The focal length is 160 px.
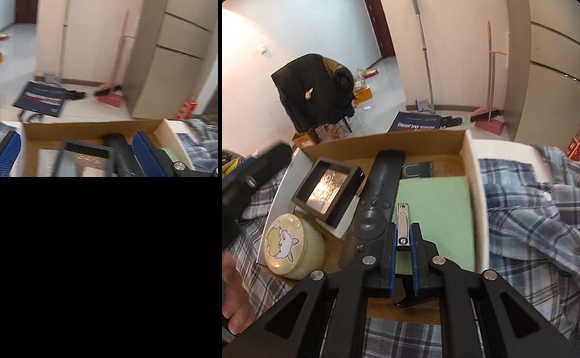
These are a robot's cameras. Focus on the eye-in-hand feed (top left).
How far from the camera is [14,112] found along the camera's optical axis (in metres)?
1.139

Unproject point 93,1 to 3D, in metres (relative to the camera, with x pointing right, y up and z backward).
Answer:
(-0.108, 0.769, -1.265)

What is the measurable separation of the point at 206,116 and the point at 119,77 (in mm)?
1329

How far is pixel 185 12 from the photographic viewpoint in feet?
3.191

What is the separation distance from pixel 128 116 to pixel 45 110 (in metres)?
0.756

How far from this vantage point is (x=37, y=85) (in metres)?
1.489

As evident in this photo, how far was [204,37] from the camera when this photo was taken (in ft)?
3.602

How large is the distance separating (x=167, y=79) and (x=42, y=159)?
1.242 m

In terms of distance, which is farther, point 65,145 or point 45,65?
point 45,65

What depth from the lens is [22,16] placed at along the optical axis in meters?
3.337

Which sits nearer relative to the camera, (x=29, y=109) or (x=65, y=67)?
(x=29, y=109)

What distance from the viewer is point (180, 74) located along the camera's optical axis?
1.258m

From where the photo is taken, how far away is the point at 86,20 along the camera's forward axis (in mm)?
1349

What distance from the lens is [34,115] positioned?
1.193 metres

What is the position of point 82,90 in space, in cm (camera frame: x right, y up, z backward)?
(-27.3, -2.3, -163.4)

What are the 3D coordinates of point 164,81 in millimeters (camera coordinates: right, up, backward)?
(459, 52, -1276)

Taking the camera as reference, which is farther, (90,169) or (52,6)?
(52,6)

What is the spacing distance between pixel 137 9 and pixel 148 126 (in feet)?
4.518

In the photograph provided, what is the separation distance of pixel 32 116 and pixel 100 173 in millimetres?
1162

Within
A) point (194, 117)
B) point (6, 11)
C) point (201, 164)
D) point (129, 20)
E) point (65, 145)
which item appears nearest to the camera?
point (65, 145)

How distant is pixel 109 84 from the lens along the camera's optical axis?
1.503 meters

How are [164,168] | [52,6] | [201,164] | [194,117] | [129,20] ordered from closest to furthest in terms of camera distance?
1. [164,168]
2. [201,164]
3. [52,6]
4. [129,20]
5. [194,117]

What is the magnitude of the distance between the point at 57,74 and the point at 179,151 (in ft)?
4.878
